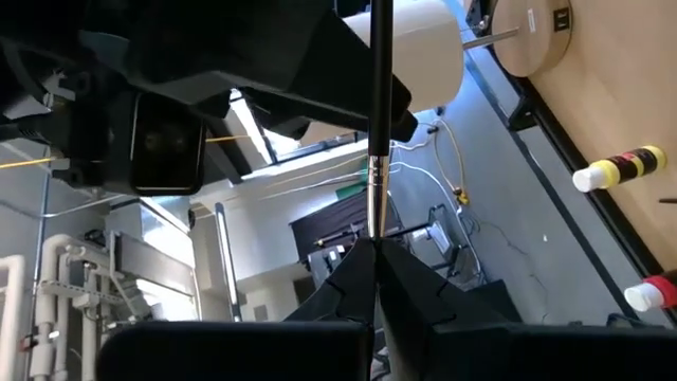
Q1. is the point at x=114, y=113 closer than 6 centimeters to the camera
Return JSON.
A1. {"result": false}

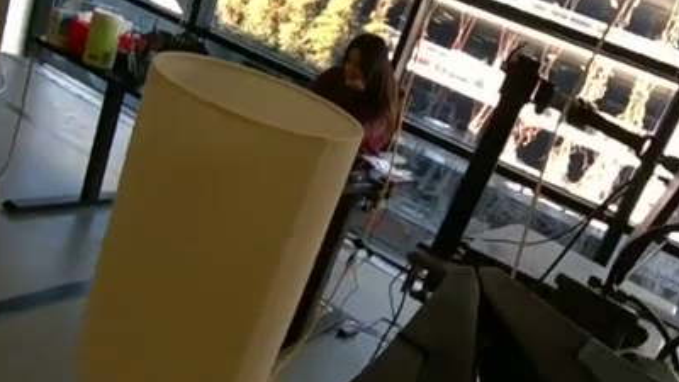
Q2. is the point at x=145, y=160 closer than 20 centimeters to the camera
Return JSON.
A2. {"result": false}

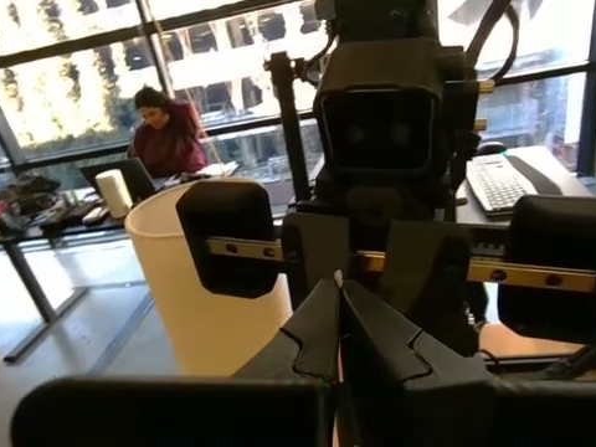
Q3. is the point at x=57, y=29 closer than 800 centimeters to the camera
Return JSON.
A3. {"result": true}

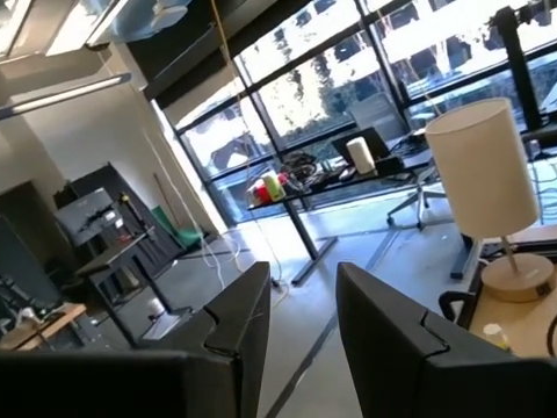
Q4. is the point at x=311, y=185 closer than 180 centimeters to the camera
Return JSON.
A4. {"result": false}

